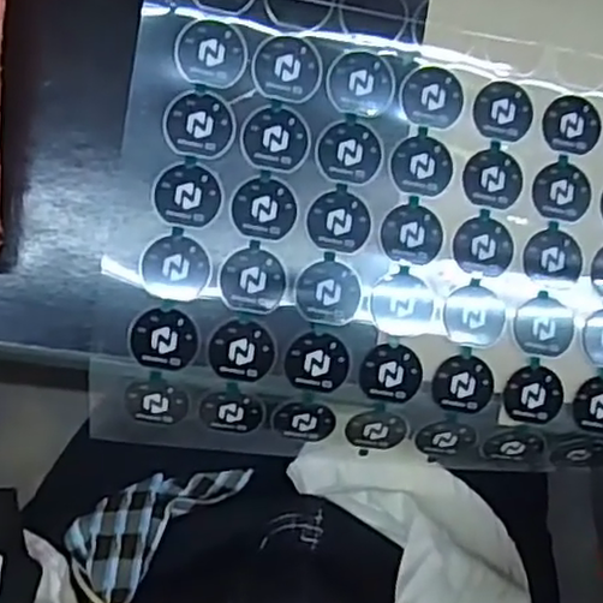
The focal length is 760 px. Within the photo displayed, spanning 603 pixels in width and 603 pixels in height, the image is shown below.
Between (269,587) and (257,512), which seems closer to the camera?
(269,587)

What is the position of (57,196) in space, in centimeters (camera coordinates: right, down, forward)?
(-9.1, -3.9, 28.7)

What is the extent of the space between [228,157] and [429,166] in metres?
0.078

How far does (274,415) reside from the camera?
0.981 feet

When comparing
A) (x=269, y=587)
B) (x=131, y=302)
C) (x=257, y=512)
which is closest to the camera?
(x=131, y=302)

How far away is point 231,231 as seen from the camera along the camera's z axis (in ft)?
0.948

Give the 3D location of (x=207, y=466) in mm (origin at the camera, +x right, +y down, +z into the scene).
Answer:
(-53, 94, 436)

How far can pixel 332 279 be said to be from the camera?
291 mm

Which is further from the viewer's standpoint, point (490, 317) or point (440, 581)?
point (440, 581)

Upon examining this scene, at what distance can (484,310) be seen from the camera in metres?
0.296

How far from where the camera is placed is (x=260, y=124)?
29.2cm

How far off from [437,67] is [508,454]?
159 mm

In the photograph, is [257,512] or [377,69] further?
[257,512]

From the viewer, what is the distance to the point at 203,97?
0.949 ft

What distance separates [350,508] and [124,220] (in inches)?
8.49

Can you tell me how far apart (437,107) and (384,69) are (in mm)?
26

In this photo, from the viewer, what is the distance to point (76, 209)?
0.286 metres

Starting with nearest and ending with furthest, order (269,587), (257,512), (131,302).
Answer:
(131,302) < (269,587) < (257,512)

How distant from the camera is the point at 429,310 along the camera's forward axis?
11.55 inches

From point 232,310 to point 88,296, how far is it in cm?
5.3

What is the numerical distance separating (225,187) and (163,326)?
0.057 metres

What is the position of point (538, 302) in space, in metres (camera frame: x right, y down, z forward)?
(0.094, 0.000, 0.299)

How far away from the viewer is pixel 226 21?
0.287 m
